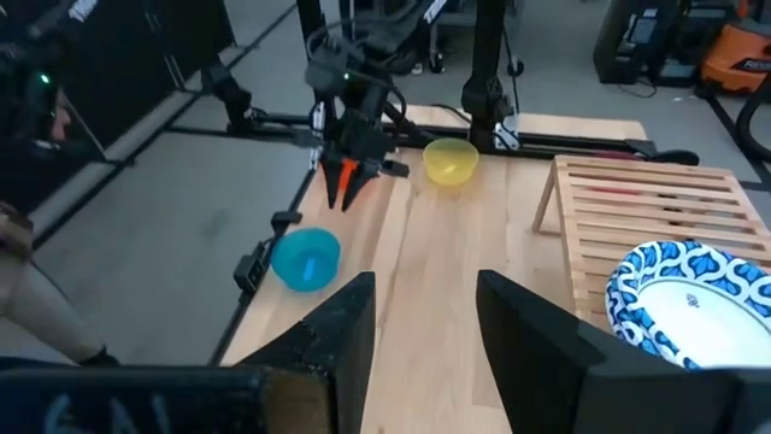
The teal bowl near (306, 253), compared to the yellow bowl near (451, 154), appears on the left side in the image.
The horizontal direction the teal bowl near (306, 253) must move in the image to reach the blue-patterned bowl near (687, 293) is right.
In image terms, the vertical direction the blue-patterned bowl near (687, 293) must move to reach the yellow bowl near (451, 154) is up.
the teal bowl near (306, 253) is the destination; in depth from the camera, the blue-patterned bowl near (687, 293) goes farther
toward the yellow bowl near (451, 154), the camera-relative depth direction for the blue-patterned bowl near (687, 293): farther
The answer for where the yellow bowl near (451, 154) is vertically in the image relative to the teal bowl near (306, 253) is up.
